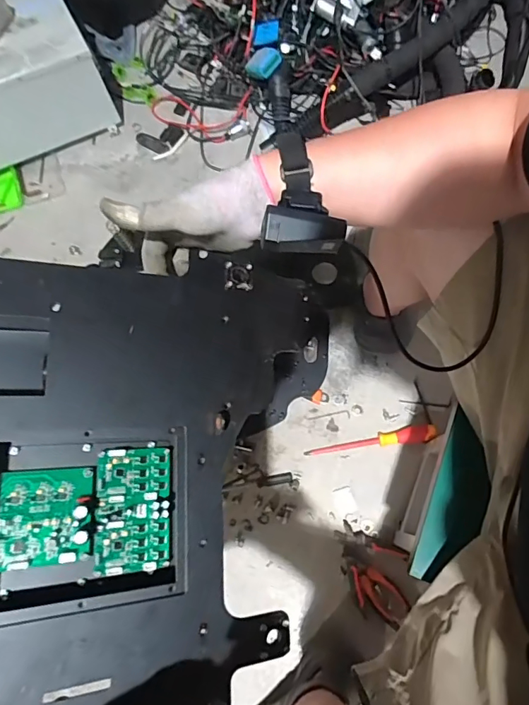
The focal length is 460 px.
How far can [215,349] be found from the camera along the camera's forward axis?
1.592 ft

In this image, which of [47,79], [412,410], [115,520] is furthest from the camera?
[47,79]

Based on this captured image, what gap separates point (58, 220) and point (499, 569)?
3.651ft

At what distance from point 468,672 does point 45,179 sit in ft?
4.114

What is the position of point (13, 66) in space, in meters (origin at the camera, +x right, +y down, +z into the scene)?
(-0.504, -0.582, 0.988)

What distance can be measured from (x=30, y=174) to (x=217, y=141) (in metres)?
0.457

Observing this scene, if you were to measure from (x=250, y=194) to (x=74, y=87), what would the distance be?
2.892 ft

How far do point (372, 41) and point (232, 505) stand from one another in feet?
3.626

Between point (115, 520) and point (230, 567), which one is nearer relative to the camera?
point (115, 520)

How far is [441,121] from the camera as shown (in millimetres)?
369

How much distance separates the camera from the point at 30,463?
0.438m

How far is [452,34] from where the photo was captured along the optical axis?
1.042 m

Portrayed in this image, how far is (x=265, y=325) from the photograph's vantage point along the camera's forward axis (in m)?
0.505

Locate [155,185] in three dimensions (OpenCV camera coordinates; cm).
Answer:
(-25.0, -39.3, 111.1)

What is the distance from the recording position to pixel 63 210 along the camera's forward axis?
112.0 centimetres

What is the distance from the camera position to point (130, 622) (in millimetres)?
398

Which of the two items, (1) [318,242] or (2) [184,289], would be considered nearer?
(1) [318,242]

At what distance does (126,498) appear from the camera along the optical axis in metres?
0.441

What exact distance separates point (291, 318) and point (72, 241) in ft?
2.555

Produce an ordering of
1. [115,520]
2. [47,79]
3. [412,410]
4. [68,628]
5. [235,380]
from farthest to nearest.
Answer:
[47,79], [412,410], [235,380], [115,520], [68,628]

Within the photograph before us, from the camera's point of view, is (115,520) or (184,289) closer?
(115,520)

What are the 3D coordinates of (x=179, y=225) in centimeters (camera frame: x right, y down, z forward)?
(-7.1, -10.8, 39.9)

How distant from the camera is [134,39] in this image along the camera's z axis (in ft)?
4.118
